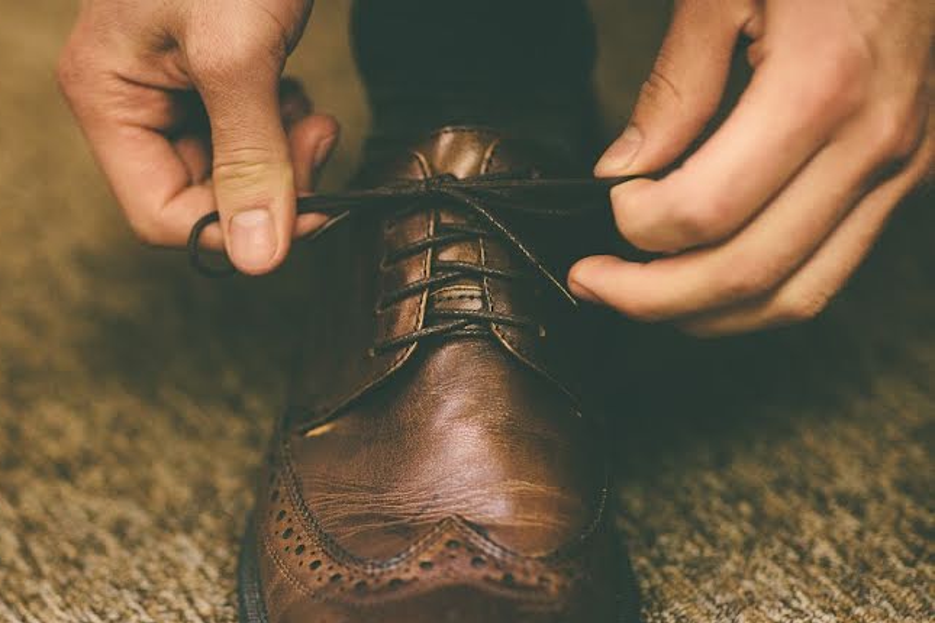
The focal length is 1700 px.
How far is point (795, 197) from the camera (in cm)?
46.2
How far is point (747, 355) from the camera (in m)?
0.601
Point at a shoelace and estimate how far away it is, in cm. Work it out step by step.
Location: (466, 199)
Endpoints: (187, 251), (644, 177)
Size in pixels = √((644 - 187)² + (251 - 177)²) = 463 px
Physical size ≈ 13.9 cm
Depth = focal length · physical size / size in pixels = 1700 · 13.9 / 463 = 51.0 cm
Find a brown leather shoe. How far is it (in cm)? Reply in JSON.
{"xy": [442, 512], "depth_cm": 47.7}
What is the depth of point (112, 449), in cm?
59.6
